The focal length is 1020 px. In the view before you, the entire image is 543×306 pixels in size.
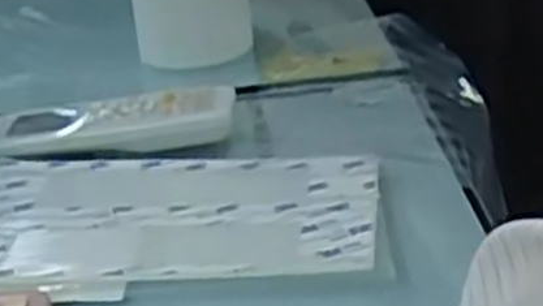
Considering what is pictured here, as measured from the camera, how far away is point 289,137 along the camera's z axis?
0.631 m

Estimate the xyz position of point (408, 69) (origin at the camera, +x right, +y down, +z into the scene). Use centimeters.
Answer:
(9.4, -5.7, 72.4)

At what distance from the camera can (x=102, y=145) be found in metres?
0.625

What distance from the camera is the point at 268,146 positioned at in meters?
0.615

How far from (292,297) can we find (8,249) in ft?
0.531

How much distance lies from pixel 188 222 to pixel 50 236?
0.075 metres

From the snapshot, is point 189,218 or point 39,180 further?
point 39,180

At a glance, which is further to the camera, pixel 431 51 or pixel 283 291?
pixel 431 51

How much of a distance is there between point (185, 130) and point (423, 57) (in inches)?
7.98

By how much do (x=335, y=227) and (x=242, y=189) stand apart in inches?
2.65

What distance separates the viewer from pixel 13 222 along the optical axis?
560 mm

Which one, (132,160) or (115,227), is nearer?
(115,227)

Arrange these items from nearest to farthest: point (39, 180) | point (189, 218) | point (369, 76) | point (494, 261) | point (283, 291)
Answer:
point (494, 261), point (283, 291), point (189, 218), point (39, 180), point (369, 76)

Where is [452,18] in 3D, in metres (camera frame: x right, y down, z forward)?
(0.191, -0.142, 1.121)

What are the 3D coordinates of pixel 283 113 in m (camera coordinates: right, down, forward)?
(0.007, -0.025, 0.672)

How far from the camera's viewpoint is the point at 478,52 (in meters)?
1.157

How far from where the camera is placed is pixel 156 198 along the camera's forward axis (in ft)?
1.862

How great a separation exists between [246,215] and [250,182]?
38 mm

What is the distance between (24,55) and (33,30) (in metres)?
0.045

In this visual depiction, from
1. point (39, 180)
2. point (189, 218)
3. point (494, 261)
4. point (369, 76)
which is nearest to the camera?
point (494, 261)

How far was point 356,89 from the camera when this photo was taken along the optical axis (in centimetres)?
68.7

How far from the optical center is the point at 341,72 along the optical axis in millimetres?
718

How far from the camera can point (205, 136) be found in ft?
2.042
